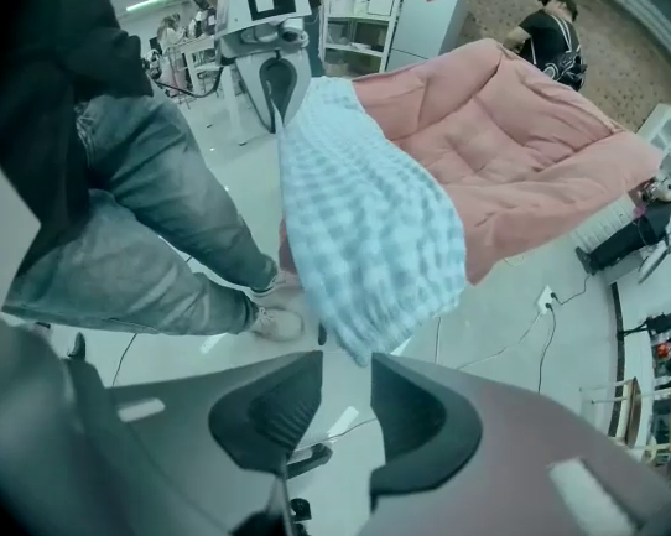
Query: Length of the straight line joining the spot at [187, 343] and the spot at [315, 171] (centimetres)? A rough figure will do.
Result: 85 cm.
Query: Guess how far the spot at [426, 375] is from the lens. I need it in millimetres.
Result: 74 mm.
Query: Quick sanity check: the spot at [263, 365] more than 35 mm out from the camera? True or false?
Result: True.
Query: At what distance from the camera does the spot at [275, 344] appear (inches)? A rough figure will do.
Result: 26 in.
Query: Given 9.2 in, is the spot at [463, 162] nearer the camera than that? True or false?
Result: False.
